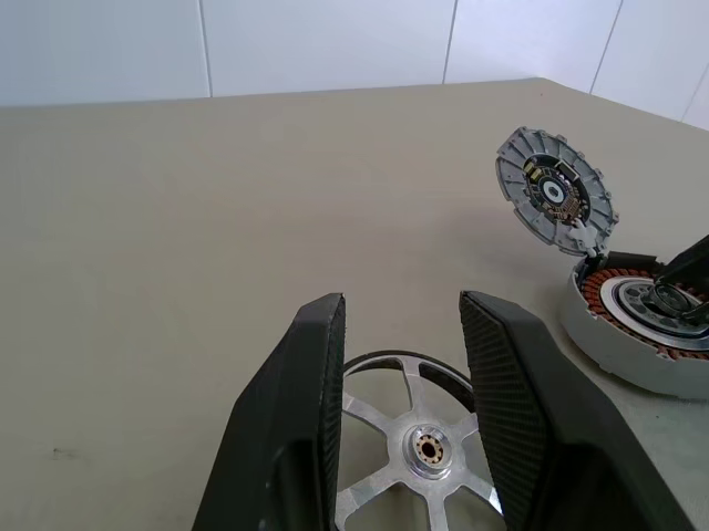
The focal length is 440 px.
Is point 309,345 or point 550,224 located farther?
point 550,224

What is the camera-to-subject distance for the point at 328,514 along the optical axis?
0.230 feet

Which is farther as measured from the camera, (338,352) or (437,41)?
(437,41)

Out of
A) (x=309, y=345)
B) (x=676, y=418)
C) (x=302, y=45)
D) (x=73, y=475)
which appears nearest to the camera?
(x=309, y=345)

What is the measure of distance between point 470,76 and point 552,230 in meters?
0.57

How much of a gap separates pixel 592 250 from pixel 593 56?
2.324ft

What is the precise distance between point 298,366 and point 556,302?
0.760 ft

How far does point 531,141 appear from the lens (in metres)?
0.27

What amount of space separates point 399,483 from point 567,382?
93 millimetres

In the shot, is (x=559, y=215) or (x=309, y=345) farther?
(x=559, y=215)

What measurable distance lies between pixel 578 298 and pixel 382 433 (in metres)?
0.13

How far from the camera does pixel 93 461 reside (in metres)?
0.16

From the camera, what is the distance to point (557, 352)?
0.07 m

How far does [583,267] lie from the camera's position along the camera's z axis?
0.806ft

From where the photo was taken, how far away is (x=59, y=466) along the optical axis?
15.8 cm

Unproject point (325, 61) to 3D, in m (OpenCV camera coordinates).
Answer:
(-0.046, -0.301, 0.619)

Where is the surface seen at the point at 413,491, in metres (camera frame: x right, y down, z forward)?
(0.018, 0.072, 0.139)

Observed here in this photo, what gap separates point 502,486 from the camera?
7.9cm

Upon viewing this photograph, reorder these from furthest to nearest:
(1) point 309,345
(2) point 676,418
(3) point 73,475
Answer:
(2) point 676,418 > (3) point 73,475 > (1) point 309,345

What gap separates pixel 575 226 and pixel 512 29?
23.39 inches

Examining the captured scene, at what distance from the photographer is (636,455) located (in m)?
0.06

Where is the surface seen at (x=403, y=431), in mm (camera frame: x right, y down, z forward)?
(16, 56, 149)

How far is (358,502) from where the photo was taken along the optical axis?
125 mm
